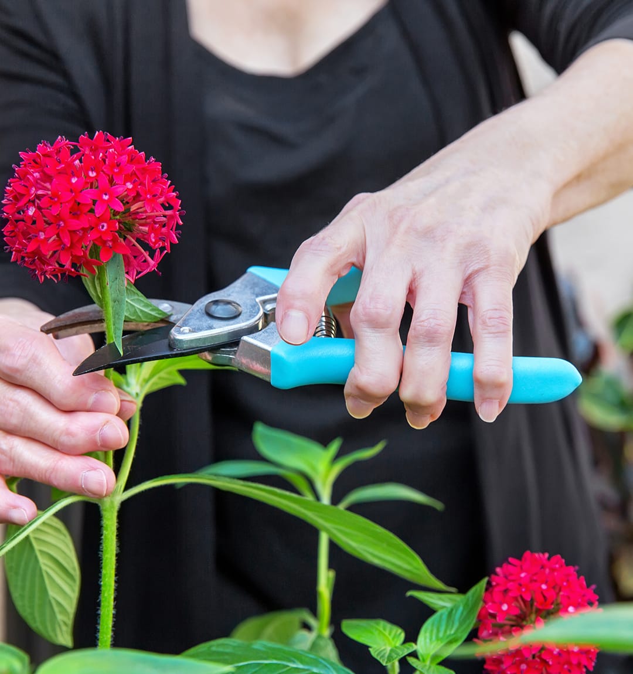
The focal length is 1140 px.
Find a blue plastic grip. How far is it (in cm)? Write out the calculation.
Position in the image: (459, 377)
Edge pixels: (270, 361), (580, 380)
Size in pixels = √((580 - 270)² + (380 - 361)²) = 311 px
Real size ≈ 11.2 cm
Distance from the camera = focal length × real size / size in pixels = 1140 × 11.2 / 311 = 41.1 cm
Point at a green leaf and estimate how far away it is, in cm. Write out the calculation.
Position in the image: (326, 521)
Edge pixels: (134, 486), (447, 589)
Size in pixels = √((447 - 134)² + (589 - 486)²) = 330 px
Real size ≈ 11.9 cm
Distance from the camera = focal length × real size / size in pixels = 1140 × 11.9 / 330 = 41.1 cm
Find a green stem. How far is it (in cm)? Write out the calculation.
Position in the image: (323, 574)
Edge pixels: (323, 636), (326, 483)
Size in pixels = √((326 - 323)² + (636 - 483)²) = 153 px
Real size ≈ 6.6 cm
Distance from the camera = focal length × real size / size in pixels = 1140 × 6.6 / 153 = 49.2 cm
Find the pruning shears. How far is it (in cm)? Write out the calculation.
Position in the image: (264, 347)
Edge pixels: (41, 327), (579, 376)
Size in pixels = √((579 - 41)² + (376 - 327)²) = 540 px
Real size ≈ 20.3 cm
Distance from the camera = focal length × real size / size in pixels = 1140 × 20.3 / 540 = 42.9 cm
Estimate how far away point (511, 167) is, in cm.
45.0
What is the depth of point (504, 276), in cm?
41.0
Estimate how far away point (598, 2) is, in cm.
61.0
